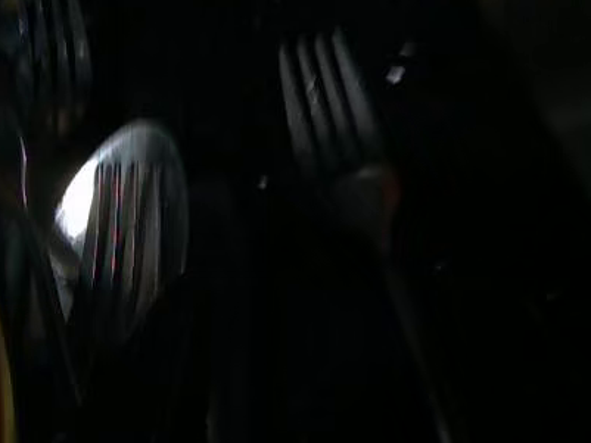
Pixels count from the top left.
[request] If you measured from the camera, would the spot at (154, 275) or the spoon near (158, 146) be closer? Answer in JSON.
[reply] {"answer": "spot at (154, 275)"}
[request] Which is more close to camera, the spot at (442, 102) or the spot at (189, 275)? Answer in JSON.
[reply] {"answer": "spot at (189, 275)"}
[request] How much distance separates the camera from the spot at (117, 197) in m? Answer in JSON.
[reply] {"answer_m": 0.144}
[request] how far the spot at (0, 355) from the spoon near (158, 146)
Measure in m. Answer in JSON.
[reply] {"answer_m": 0.066}
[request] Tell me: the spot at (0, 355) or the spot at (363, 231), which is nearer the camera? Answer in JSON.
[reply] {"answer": "spot at (0, 355)"}
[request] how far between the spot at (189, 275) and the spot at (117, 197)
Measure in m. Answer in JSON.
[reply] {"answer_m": 0.030}
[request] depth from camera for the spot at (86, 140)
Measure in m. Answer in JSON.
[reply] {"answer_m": 0.159}
